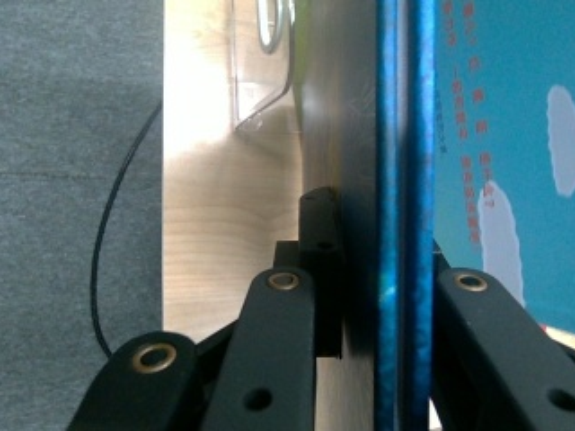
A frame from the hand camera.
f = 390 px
nearer the camera, the surface at <288, 254> or the surface at <487, 72>: surface at <288, 254>
distance camera to the surface at <398, 157> (millimetres): 62
distance from the surface at <288, 254> to the surface at <514, 106> (millimetres): 136
